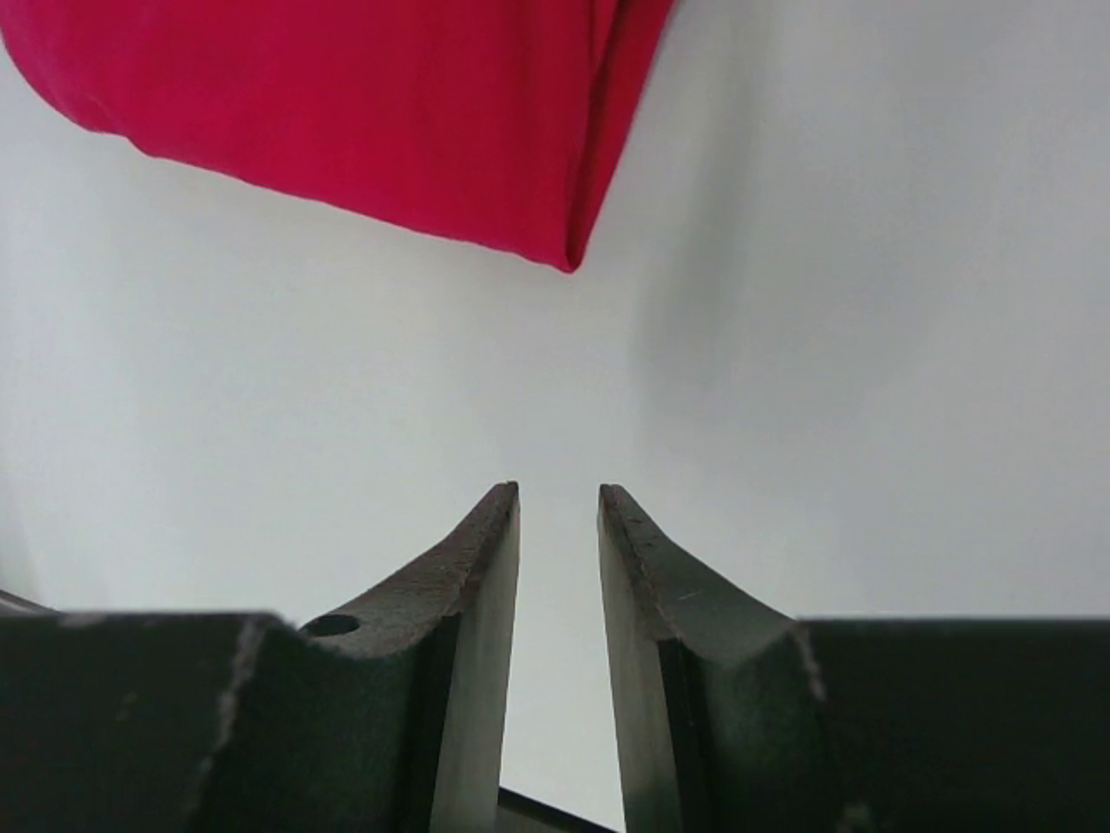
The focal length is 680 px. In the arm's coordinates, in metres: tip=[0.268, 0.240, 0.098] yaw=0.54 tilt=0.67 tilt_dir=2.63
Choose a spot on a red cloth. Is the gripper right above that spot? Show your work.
Red cloth: pixel (463, 120)
Going straight down, the gripper lands at: (650, 400)
Gap right in the image ≈ -0.044 m
Gap up in the image ≈ 0.082 m
Image right, in the arm's axes = (cos(yaw), sin(yaw)) = (cos(0.54), sin(0.54)) = (0.858, 0.514)
Image up, in the arm's axes = (-sin(yaw), cos(yaw)) = (-0.514, 0.858)
Move = gap right × image right + gap up × image up = -0.044 × (0.858, 0.514) + 0.082 × (-0.514, 0.858) = (-0.080, 0.048) m
Target = tip + move = (0.268, 0.240) + (-0.080, 0.048) = (0.188, 0.288) m
Length of the move = √((-0.080)² + 0.048²) = 0.093 m
Lined up (within 0.02 m)? 0.093 ≥ 0.02, so no
